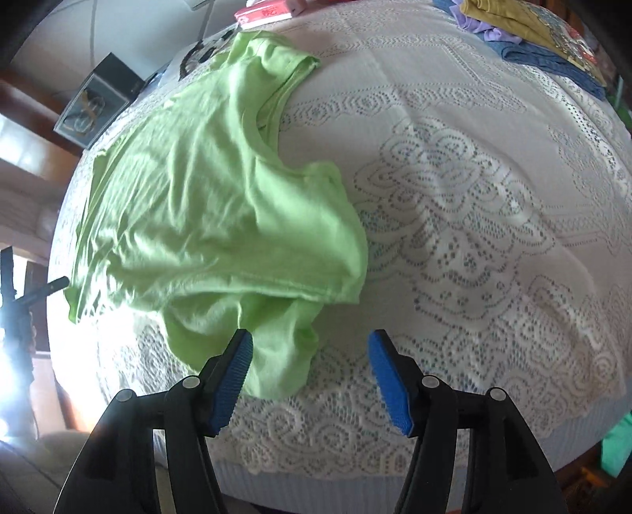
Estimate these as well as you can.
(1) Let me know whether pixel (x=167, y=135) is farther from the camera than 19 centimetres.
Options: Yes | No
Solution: Yes
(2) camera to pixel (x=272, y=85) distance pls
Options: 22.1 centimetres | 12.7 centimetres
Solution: 22.1 centimetres
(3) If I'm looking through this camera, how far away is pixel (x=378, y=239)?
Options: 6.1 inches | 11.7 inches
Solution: 6.1 inches
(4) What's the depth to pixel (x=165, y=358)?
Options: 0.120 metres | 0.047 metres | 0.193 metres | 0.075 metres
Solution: 0.193 metres
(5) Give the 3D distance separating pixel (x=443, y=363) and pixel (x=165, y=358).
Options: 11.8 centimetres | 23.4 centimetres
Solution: 23.4 centimetres
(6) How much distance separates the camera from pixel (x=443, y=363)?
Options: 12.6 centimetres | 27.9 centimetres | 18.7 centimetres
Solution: 12.6 centimetres
